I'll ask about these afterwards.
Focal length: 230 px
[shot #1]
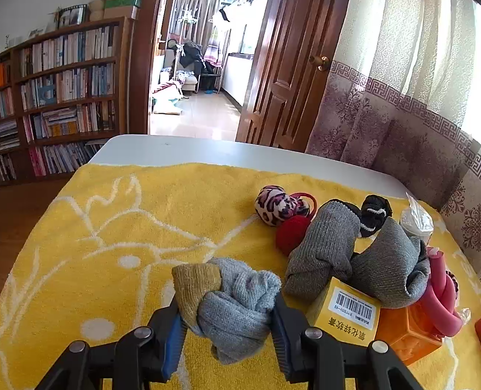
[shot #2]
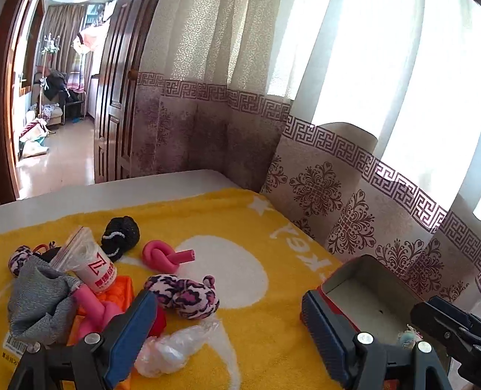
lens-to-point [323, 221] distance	0.531 metres
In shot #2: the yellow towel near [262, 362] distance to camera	0.196 metres
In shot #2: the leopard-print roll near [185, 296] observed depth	0.205 metres
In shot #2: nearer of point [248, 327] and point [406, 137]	point [248, 327]
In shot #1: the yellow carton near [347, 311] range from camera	0.116 metres
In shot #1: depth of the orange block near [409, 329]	0.108 metres
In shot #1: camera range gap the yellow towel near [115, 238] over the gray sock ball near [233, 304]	0.107 metres
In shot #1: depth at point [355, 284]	0.150 metres
